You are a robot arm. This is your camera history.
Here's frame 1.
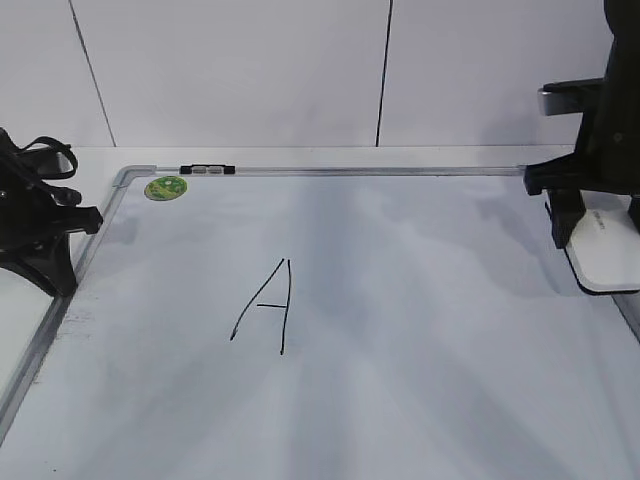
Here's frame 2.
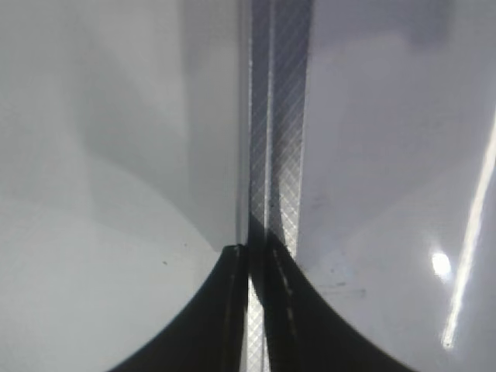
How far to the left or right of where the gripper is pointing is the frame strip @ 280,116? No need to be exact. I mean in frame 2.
right 7 mm
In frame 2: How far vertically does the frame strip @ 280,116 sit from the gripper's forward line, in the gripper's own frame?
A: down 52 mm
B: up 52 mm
B
